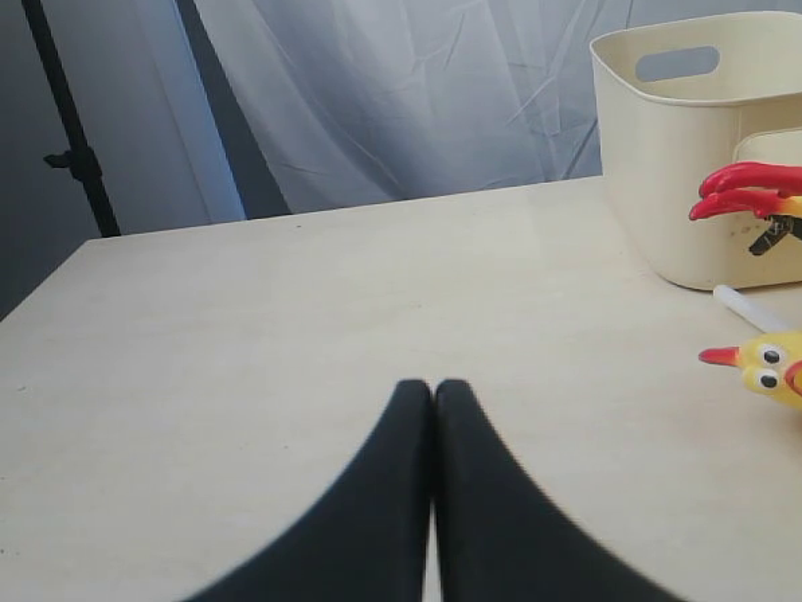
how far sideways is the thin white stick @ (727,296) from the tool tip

Probably 0.203m to the right.

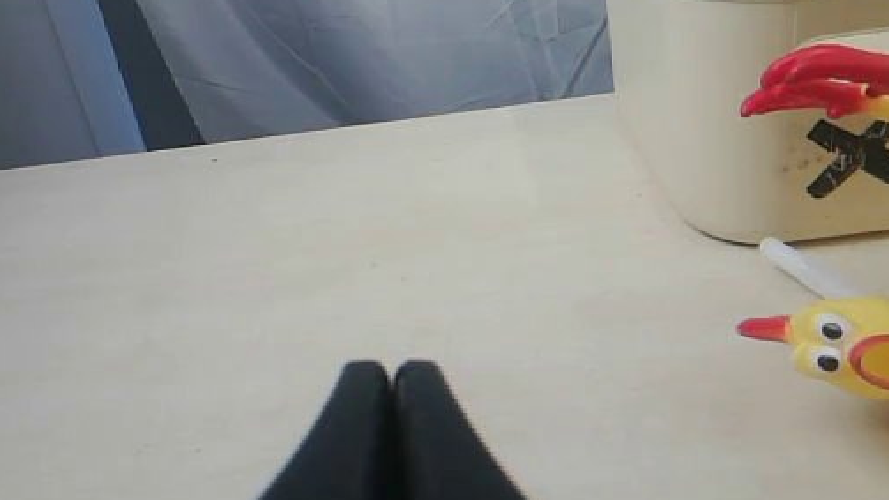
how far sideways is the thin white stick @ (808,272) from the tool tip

Probably 0.212m to the right.

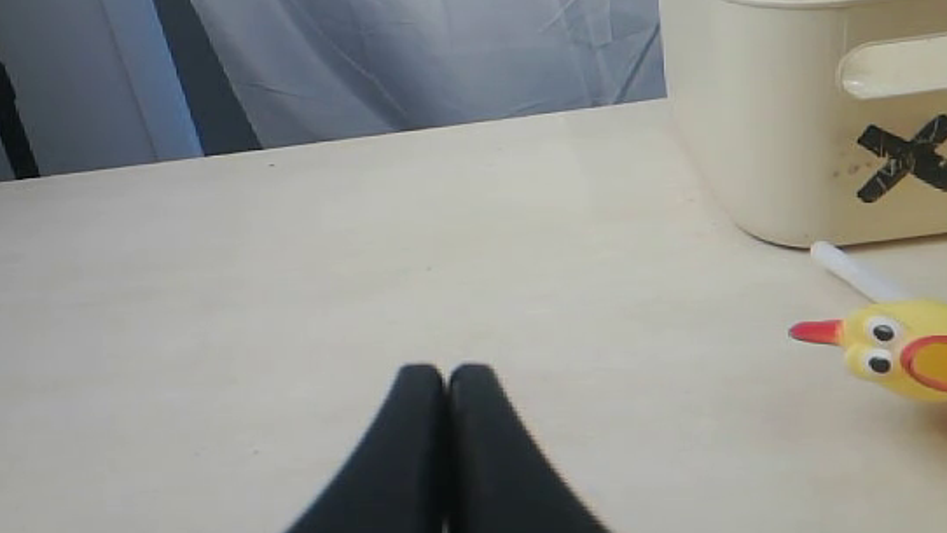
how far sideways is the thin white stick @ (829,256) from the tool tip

Probably 0.203m to the right.

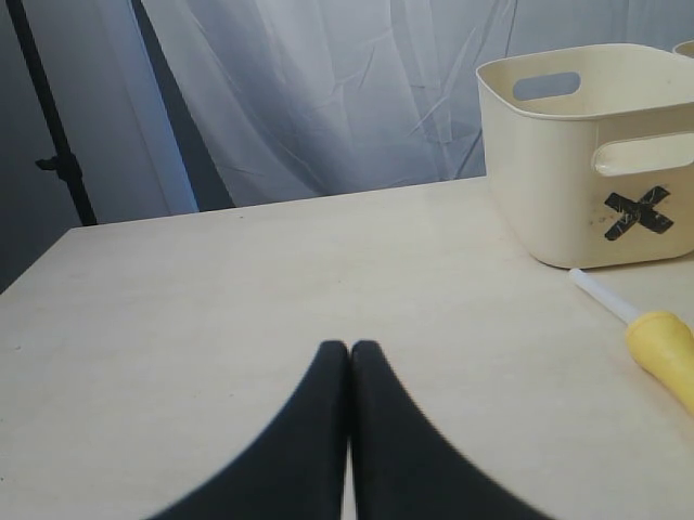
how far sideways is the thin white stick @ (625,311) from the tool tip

Probably 0.212m to the right.

